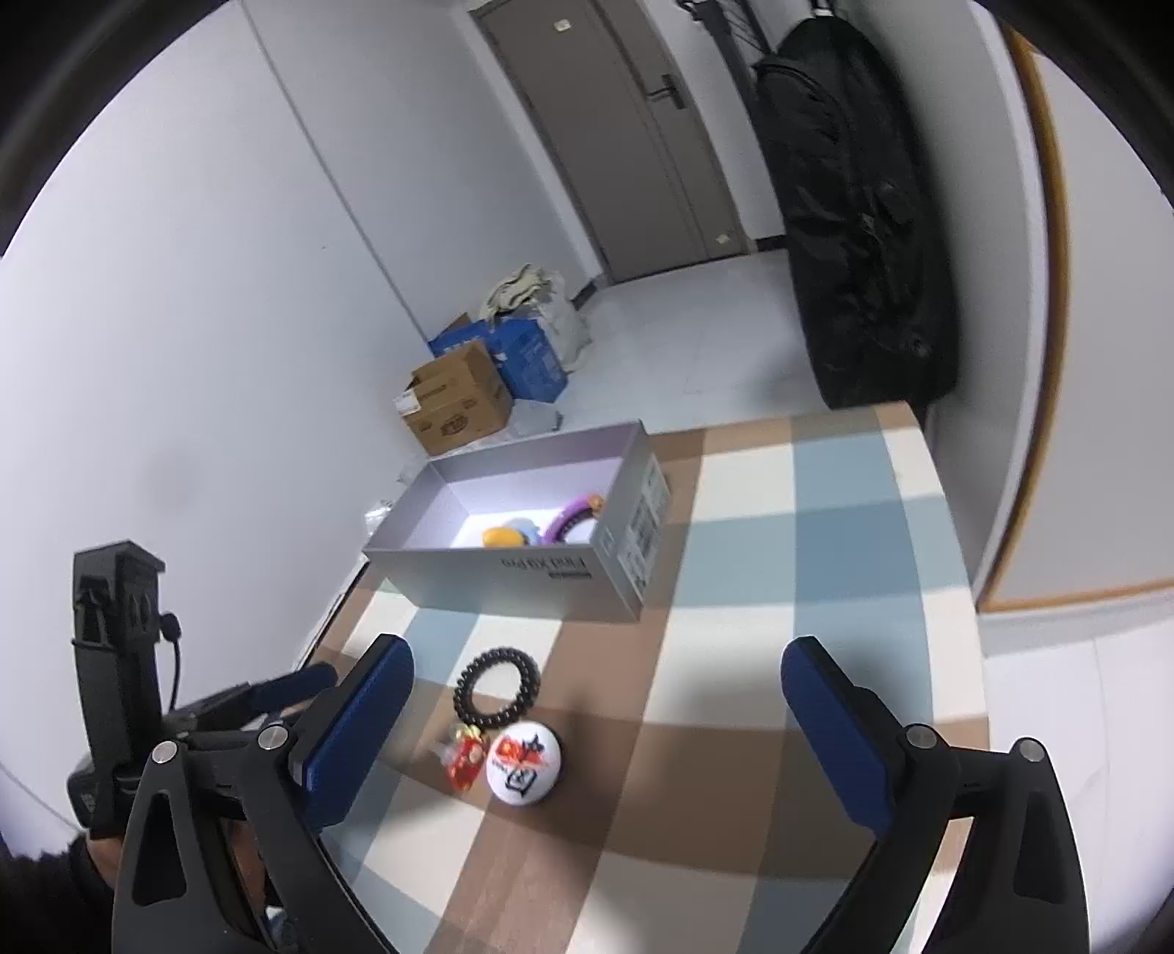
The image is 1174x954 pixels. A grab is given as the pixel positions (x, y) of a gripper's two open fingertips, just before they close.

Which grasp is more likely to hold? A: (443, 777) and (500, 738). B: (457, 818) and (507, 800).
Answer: A

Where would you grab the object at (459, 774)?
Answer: [[442, 757], [503, 773]]

